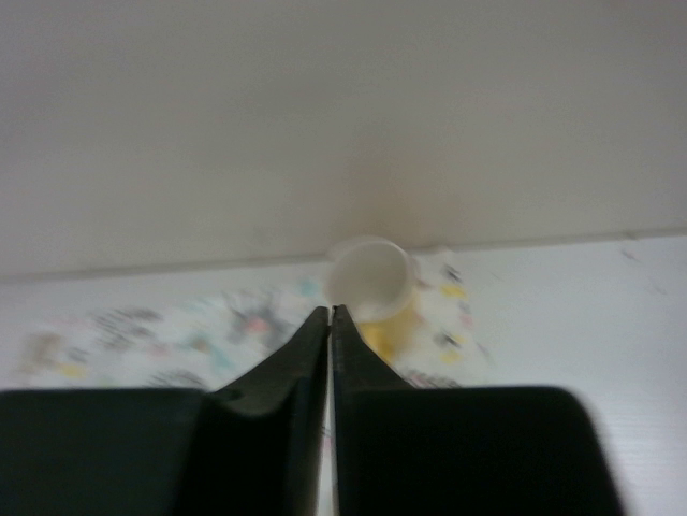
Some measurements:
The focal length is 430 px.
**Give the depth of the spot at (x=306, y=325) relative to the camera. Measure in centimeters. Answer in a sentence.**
The distance between the lens and the spot at (x=306, y=325) is 12.4 centimeters.

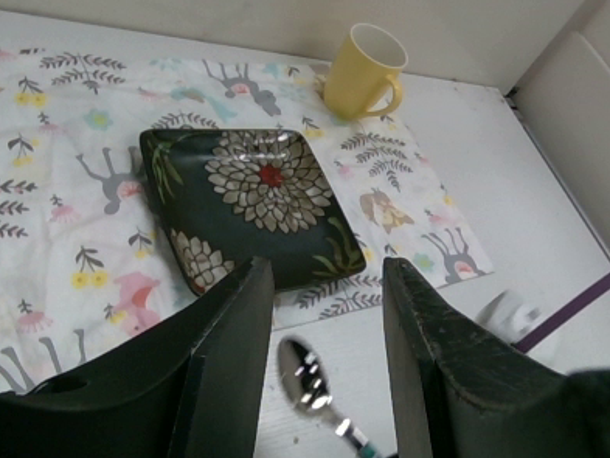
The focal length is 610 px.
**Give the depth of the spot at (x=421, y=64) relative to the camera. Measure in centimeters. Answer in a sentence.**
The distance between the lens and the spot at (x=421, y=64) is 91.4 centimeters.

